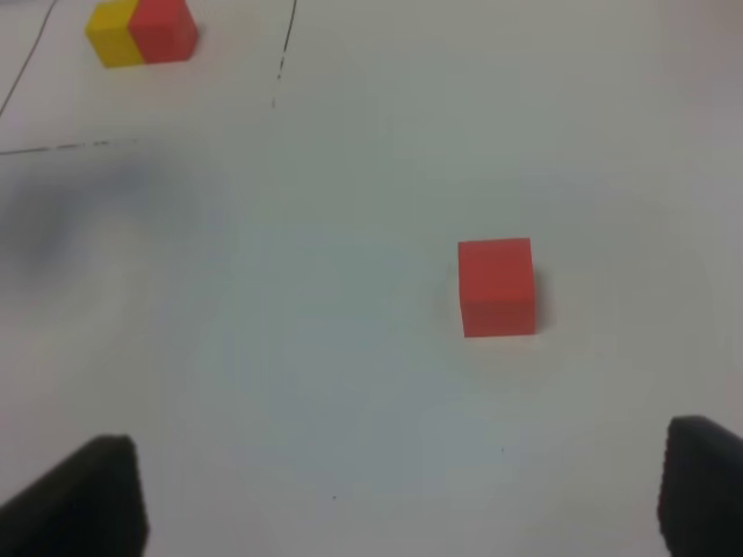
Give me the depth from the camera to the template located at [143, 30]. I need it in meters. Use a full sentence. From where the picture was taken, the template located at [143, 30] is about 0.533 meters away.
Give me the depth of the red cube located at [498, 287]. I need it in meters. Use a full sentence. From where the picture was taken, the red cube located at [498, 287] is about 0.338 meters away.
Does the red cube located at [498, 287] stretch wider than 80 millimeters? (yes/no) no
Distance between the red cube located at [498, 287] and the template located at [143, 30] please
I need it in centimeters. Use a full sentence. The Euclidean distance from the red cube located at [498, 287] to the template located at [143, 30] measures 35.9 centimeters.
